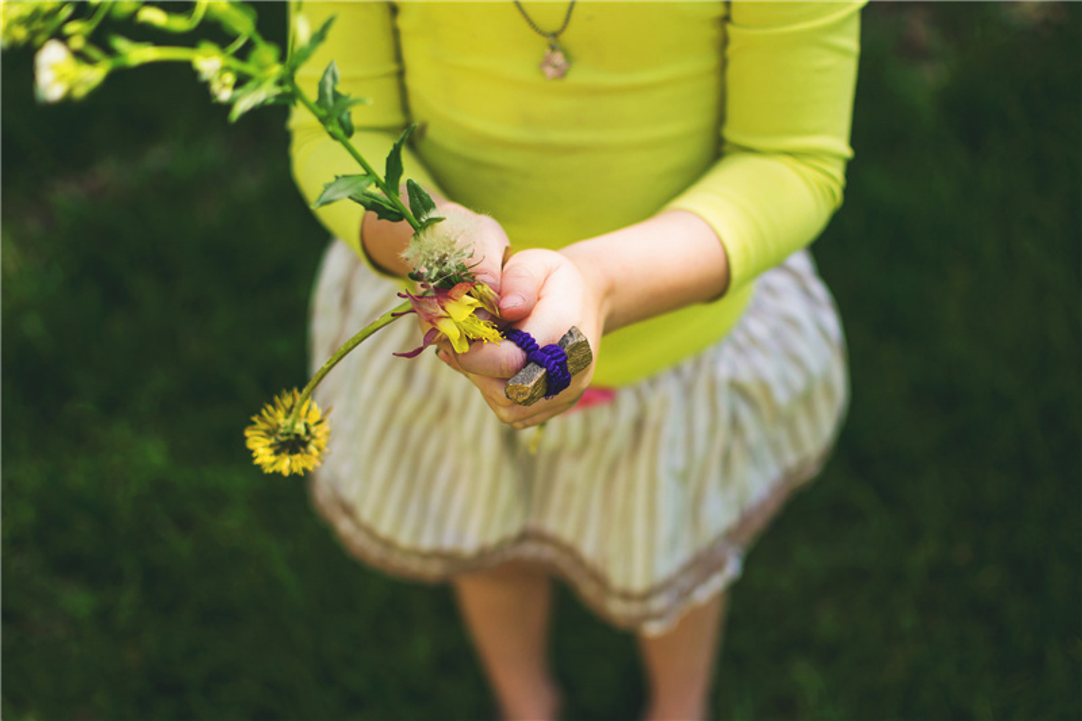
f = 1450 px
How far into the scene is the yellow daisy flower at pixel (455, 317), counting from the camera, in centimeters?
78.7 cm.
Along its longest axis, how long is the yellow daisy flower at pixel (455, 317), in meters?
0.050 m.
